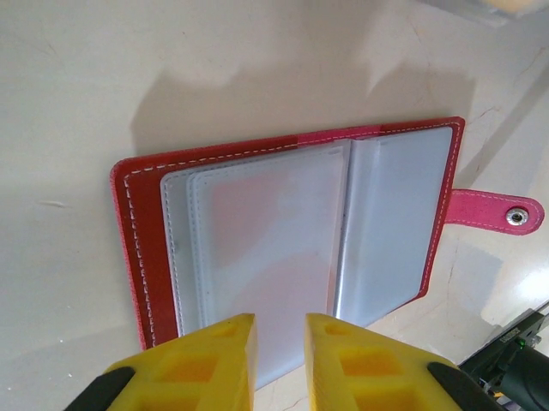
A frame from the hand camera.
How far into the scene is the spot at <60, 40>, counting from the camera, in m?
About 0.071 meters from the camera.
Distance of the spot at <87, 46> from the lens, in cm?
Somewhere near 7.4 centimeters.
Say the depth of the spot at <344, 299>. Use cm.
15.0 centimeters or so.
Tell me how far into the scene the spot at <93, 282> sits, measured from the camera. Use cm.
I'd say 9.3 centimeters.
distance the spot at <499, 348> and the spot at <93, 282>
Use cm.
41.9 centimeters
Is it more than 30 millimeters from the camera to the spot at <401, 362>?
yes
